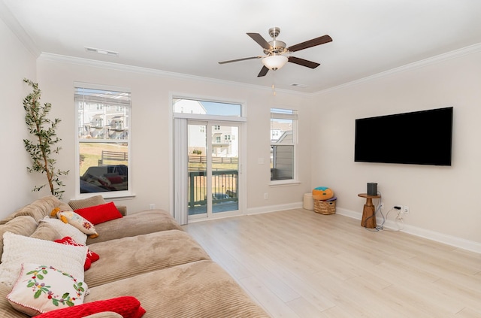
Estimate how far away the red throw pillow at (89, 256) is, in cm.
197.4
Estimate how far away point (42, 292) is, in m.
1.19
